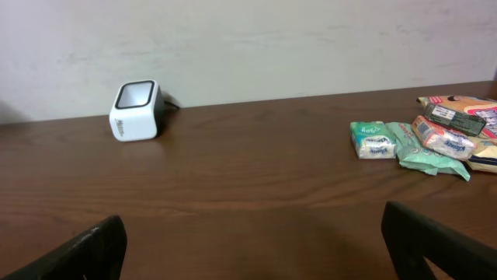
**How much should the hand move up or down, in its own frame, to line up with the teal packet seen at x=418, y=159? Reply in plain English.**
The gripper's vertical error to the teal packet seen at x=418, y=159, expressed in its own frame, is 10 centimetres down.

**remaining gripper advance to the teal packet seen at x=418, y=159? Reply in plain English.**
The forward offset of the teal packet seen at x=418, y=159 from the gripper's fingertips along the gripper's pointing direction is 23 centimetres.

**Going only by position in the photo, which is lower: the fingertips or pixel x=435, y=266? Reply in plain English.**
In the photo, pixel x=435, y=266 appears lower than the fingertips.

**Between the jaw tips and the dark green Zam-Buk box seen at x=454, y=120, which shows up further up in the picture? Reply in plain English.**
The dark green Zam-Buk box seen at x=454, y=120 is further up in the picture.

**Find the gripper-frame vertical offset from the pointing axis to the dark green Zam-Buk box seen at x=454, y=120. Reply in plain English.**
In the gripper's frame, the vertical correction needed to align with the dark green Zam-Buk box seen at x=454, y=120 is 5 centimetres down.

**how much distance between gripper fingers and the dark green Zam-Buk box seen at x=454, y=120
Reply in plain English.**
The gap between the jaw tips and the dark green Zam-Buk box is about 39 centimetres.

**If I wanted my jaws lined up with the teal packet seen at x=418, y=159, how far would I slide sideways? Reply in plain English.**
The left/right displacement of the teal packet seen at x=418, y=159 relative to the tool tip is 23 centimetres to the right.

